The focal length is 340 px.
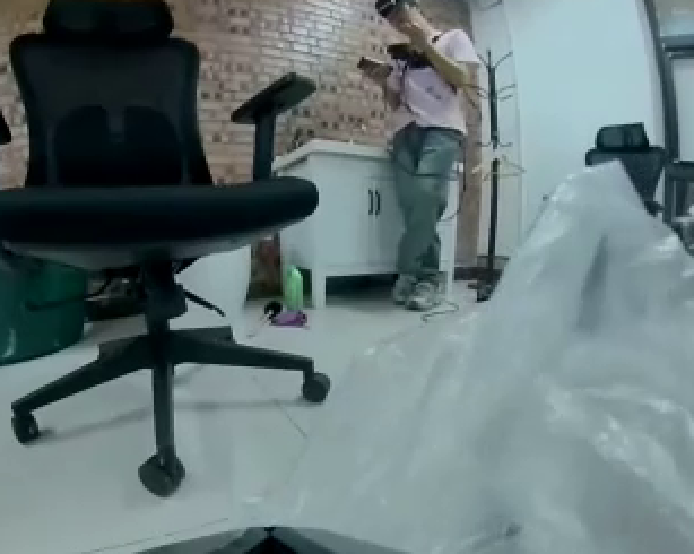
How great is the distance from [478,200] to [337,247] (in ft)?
5.55

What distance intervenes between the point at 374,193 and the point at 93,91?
1346 mm

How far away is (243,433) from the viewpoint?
22.88 inches

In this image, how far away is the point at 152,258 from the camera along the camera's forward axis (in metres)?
0.48

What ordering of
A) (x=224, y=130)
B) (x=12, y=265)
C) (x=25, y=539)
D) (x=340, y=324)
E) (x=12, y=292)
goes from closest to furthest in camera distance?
(x=25, y=539) → (x=12, y=265) → (x=12, y=292) → (x=340, y=324) → (x=224, y=130)

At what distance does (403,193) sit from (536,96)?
5.461 feet

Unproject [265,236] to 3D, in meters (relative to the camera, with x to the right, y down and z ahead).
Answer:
(-0.132, -0.070, 0.568)

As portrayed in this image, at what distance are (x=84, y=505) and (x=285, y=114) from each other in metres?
2.14

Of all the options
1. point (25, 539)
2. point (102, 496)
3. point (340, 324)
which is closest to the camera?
point (25, 539)

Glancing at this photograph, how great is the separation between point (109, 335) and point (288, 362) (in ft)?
3.38

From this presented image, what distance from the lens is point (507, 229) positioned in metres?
2.76

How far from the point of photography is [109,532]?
294 mm

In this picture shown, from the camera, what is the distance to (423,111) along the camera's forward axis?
1.66 meters

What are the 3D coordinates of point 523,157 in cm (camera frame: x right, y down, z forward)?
(134.3, -94.3, 261.9)

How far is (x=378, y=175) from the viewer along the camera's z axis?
6.017 ft

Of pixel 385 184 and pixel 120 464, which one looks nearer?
pixel 120 464

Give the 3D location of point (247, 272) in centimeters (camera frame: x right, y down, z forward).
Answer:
(-45.4, -3.1, 155.4)

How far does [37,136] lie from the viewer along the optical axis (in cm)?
60.2

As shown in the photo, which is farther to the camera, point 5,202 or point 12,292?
point 12,292

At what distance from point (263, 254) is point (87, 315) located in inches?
41.68

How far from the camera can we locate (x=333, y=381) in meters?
0.85

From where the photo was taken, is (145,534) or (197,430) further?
(197,430)

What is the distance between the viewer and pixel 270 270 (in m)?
2.06
